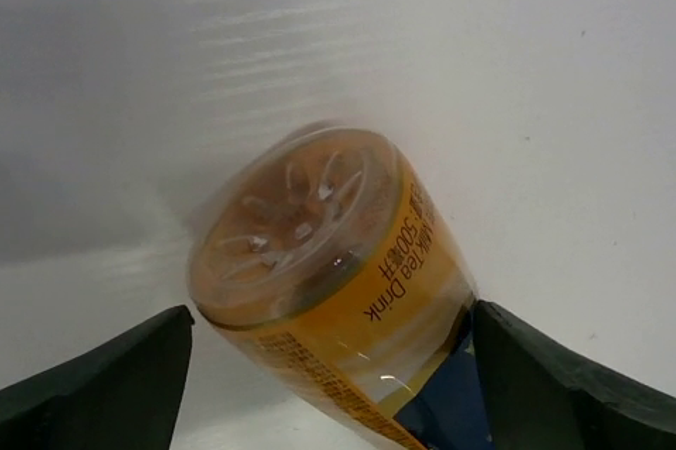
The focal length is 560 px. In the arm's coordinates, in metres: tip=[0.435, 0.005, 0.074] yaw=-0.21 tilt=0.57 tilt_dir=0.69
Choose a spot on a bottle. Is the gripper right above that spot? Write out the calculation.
Bottle: pixel (328, 270)
Going straight down, the gripper lands at: (331, 314)
Offset right in the image ≈ -0.007 m
Offset up in the image ≈ 0.023 m
Image right, in the arm's axes = (cos(yaw), sin(yaw)) = (cos(-0.21), sin(-0.21)) = (0.978, -0.208)
Image up, in the arm's axes = (-sin(yaw), cos(yaw)) = (0.208, 0.978)
Move = offset right × image right + offset up × image up = -0.007 × (0.978, -0.208) + 0.023 × (0.208, 0.978) = (-0.002, 0.024) m
New position = tip + move = (0.435, 0.005) + (-0.002, 0.024) = (0.433, 0.029) m
Distance to move = √((-0.002)² + 0.024²) = 0.024 m
Lined up (within 0.02 m)? 0.024 ≥ 0.02, so no
